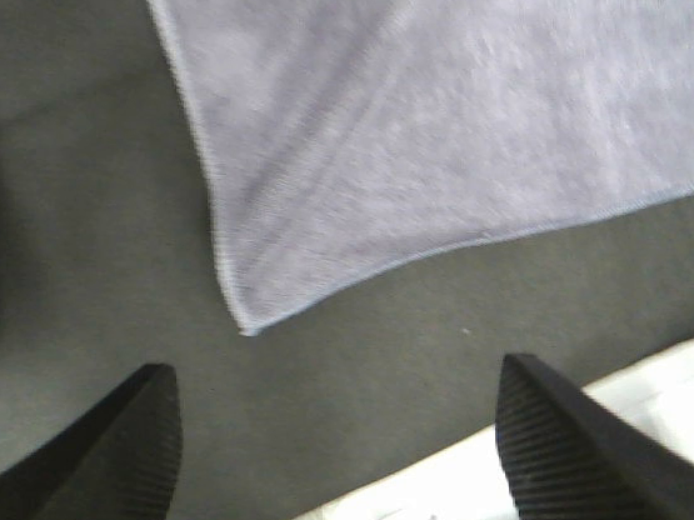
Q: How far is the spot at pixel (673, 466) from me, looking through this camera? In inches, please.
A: About 3.2 inches
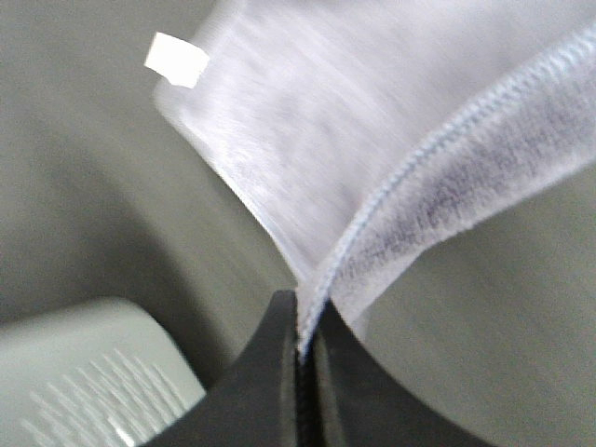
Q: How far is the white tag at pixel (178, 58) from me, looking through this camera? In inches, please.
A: About 12.7 inches
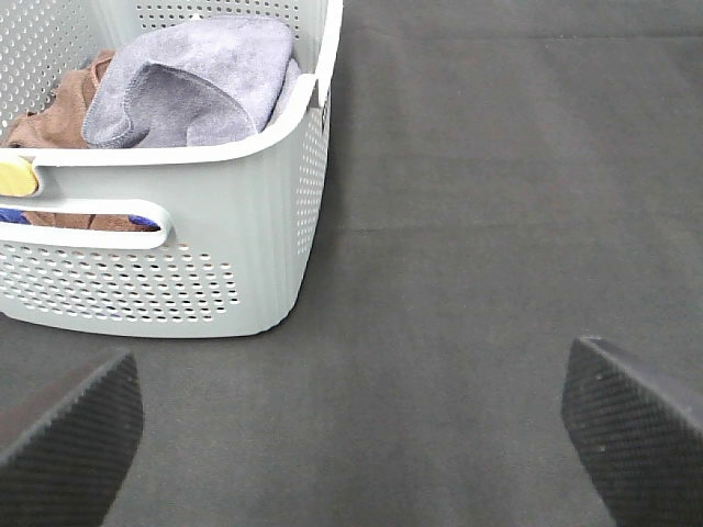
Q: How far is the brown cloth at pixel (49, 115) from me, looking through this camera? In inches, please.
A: About 17.9 inches
